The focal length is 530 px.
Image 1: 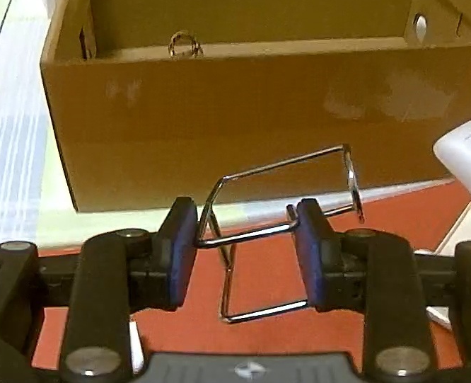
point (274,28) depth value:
0.510 m
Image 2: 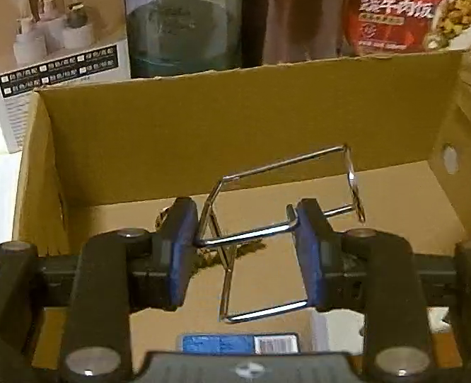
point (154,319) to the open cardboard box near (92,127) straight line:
0.145 m
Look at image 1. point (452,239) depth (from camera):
0.356 m
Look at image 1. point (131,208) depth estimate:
0.368 m
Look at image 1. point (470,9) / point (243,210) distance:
0.251 m
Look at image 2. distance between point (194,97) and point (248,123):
0.050 m
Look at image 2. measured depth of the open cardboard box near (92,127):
0.368 m
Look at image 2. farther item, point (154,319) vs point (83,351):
Point (154,319)
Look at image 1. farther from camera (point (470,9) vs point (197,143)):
Point (470,9)
